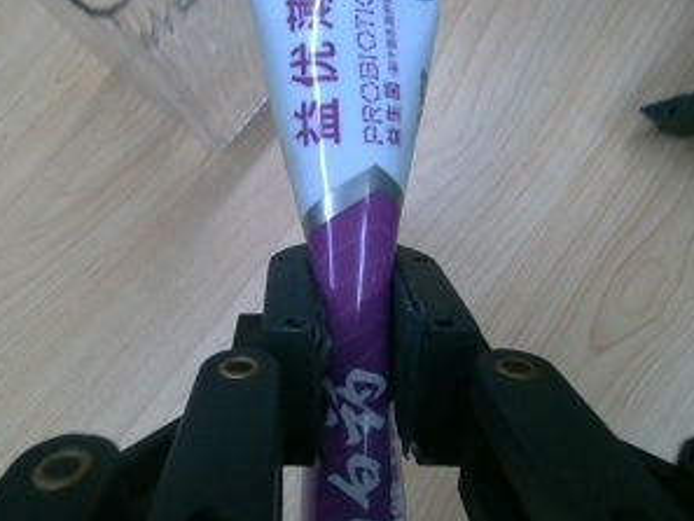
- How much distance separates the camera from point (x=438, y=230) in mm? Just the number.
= 222
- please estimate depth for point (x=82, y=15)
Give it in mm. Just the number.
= 141
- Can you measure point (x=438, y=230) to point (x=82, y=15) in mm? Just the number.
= 153
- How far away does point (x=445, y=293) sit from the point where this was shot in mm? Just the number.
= 88
